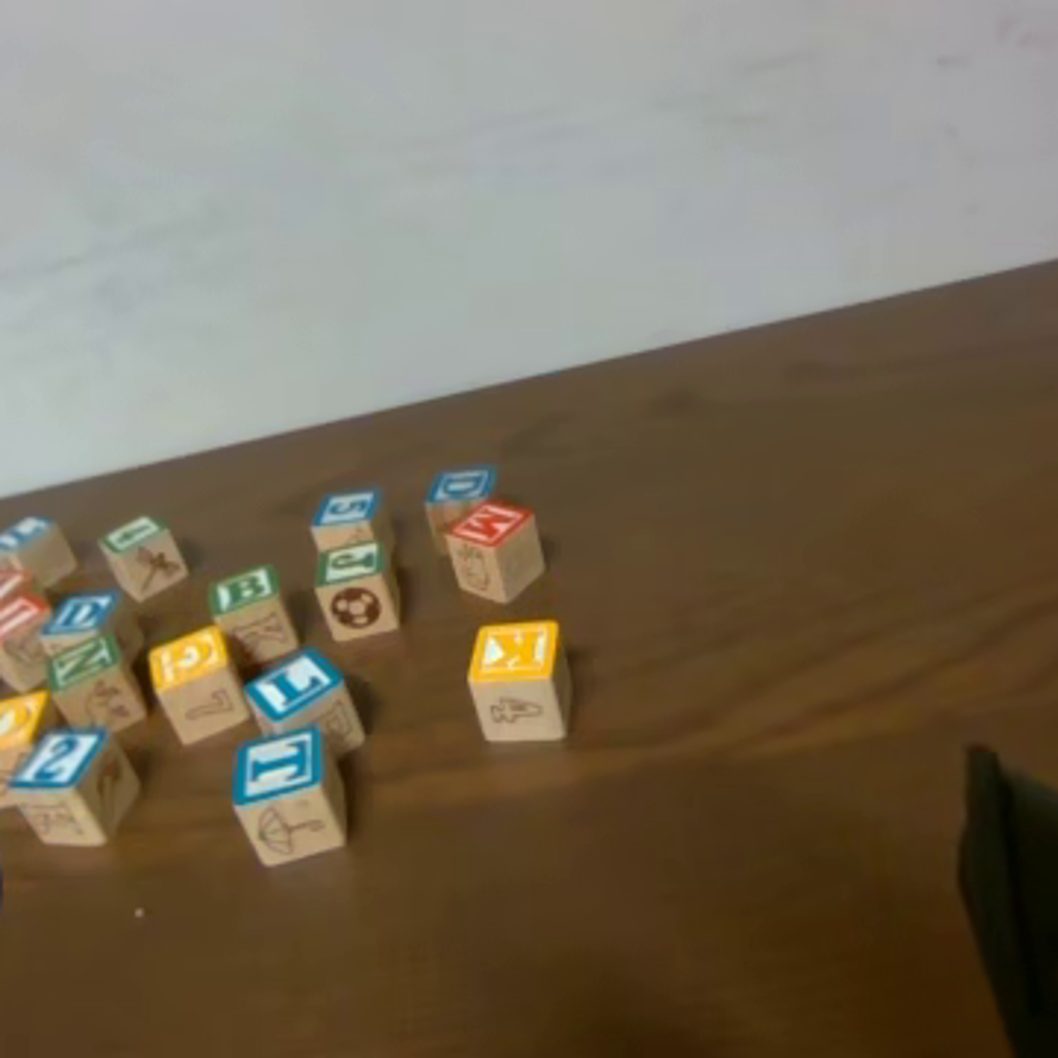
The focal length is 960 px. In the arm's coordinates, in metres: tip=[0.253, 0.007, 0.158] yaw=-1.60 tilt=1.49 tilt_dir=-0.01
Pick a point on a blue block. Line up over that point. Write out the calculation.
Blue block: pixel (280, 783)
Where the gripper would land: below the picture
Offset right in the picture ≈ -0.092 m
Offset up in the picture ≈ 0.162 m
Picture right, in the arm's axes = (cos(yaw), sin(yaw)) = (cos(-1.60), sin(-1.60)) = (-0.029, -1.000)
Picture up, in the arm's axes = (-sin(yaw), cos(yaw)) = (1.000, -0.029)
Move = offset right · picture right + offset up · picture up = -0.092 · (-0.029, -1.000) + 0.162 · (1.000, -0.029) = (0.165, 0.087) m
Goal = tip + move = (0.253, 0.007) + (0.165, 0.087) = (0.418, 0.094) m
Length of the move = √(0.165² + 0.087²) = 0.187 m
Lined up before moving (within 0.02 m)? 0.187 ≥ 0.02, so no
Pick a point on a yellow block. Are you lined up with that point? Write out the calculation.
Yellow block: pixel (515, 665)
Where the gripper would land: below the picture
Offset right in the picture ≈ -0.012 m
Offset up in the picture ≈ 0.200 m
Picture right, in the arm's axes = (cos(yaw), sin(yaw)) = (cos(-1.60), sin(-1.60)) = (-0.029, -1.000)
Picture up, in the arm's axes = (-sin(yaw), cos(yaw)) = (1.000, -0.029)
Move = offset right · picture right + offset up · picture up = -0.012 · (-0.029, -1.000) + 0.200 · (1.000, -0.029) = (0.200, 0.006) m
Goal = tip + move = (0.253, 0.007) + (0.200, 0.006) = (0.453, 0.013) m
Length of the move = √(0.200² + 0.006²) = 0.200 m
Lined up (within 0.02 m)? 0.200 ≥ 0.02, so no
